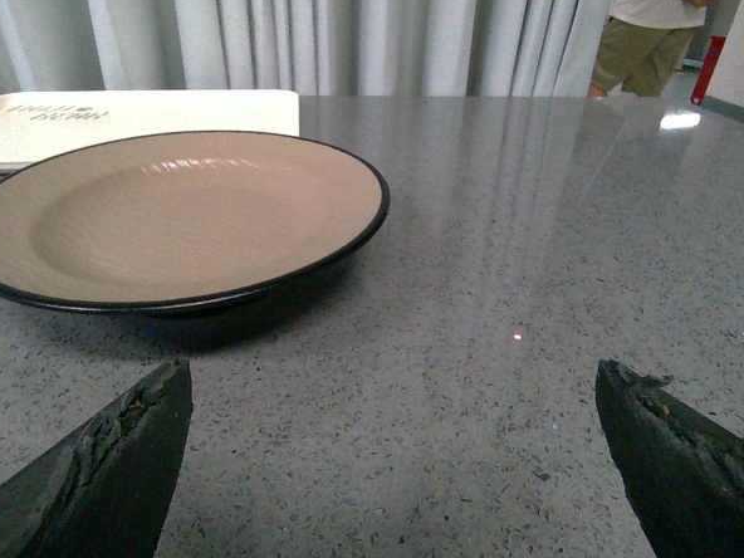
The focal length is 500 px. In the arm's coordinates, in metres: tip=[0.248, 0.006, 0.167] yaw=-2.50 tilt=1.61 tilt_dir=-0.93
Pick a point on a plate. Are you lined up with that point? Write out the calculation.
Plate: pixel (197, 219)
Going straight down, the gripper lands: below the picture
Error right in the picture ≈ -0.099 m
Error up in the picture ≈ 0.211 m
Picture right, in the arm's axes = (cos(yaw), sin(yaw)) = (cos(-2.50), sin(-2.50)) = (-0.801, -0.598)
Picture up, in the arm's axes = (-sin(yaw), cos(yaw)) = (0.598, -0.801)
Move = error right × picture right + error up × picture up = -0.099 × (-0.801, -0.598) + 0.211 × (0.598, -0.801) = (0.205, -0.110) m
New position = tip + move = (0.248, 0.006) + (0.205, -0.110) = (0.453, -0.104) m
Length of the move = √(0.205² + (-0.110)²) = 0.233 m
Lined up (within 0.02 m)? 0.233 ≥ 0.02, so no
